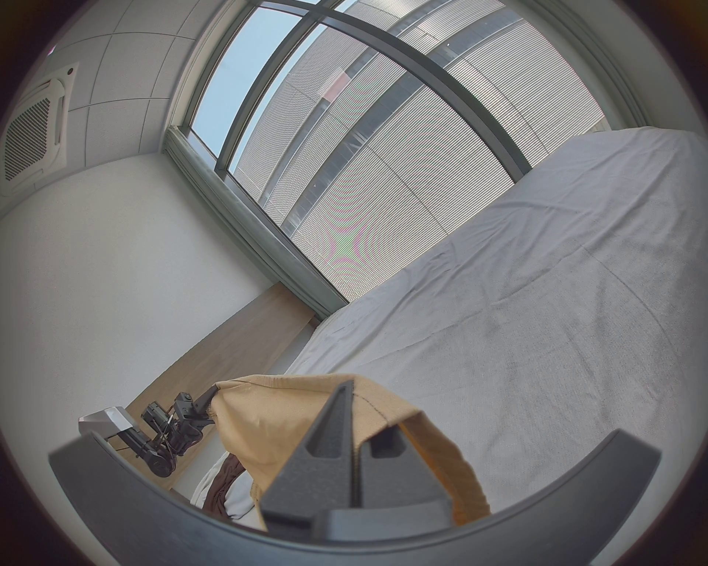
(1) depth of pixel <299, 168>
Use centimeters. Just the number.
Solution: 115
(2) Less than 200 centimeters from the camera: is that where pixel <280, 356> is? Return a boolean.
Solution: True
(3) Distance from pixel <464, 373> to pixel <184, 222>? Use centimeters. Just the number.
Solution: 190
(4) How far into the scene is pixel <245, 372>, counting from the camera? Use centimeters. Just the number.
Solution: 93
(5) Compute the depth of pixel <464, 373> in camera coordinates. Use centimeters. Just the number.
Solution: 25
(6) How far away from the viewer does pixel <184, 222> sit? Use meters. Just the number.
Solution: 1.18
